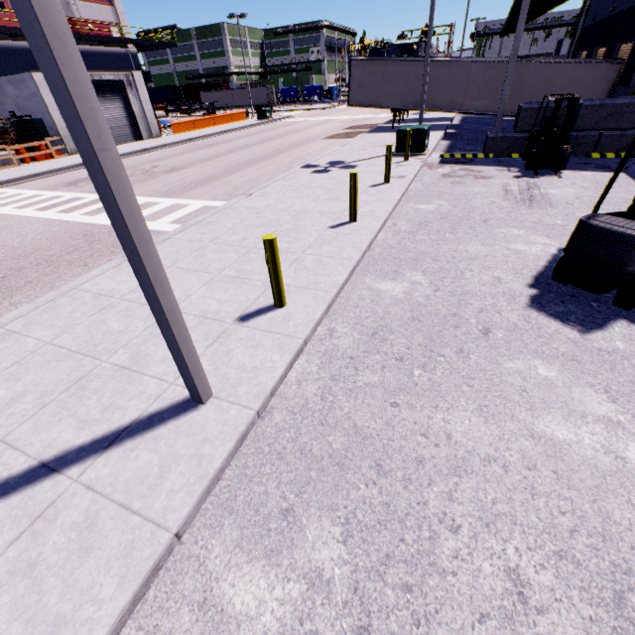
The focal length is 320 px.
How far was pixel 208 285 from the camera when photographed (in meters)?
6.01

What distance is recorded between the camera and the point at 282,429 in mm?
3529

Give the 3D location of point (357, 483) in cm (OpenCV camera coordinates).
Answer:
(38, 157, 299)

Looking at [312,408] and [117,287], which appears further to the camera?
[117,287]

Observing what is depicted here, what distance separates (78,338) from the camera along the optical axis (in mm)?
4910

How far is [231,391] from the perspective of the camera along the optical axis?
383 cm

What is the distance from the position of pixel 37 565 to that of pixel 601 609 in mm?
4190

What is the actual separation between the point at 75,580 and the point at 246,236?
22.3 feet

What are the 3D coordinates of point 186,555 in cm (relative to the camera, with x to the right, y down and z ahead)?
(-109, 196, 262)

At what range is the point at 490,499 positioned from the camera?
2803mm

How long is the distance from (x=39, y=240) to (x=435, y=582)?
12.4 m

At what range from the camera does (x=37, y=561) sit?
8.31ft

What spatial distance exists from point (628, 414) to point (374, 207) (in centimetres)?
718

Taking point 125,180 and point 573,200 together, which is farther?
point 573,200

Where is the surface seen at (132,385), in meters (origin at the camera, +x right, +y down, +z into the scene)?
(-2.35, 0.86, 4.03)

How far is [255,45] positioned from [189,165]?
270ft

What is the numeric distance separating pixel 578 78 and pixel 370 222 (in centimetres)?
1997

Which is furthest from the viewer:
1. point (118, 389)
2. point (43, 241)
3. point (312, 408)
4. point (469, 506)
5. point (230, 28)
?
point (230, 28)

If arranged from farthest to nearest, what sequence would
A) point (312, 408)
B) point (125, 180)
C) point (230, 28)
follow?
1. point (230, 28)
2. point (312, 408)
3. point (125, 180)

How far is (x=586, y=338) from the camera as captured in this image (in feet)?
14.3

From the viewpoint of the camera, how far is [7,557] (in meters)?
2.57

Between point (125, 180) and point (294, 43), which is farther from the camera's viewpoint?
point (294, 43)

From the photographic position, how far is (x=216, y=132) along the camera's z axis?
30141 mm
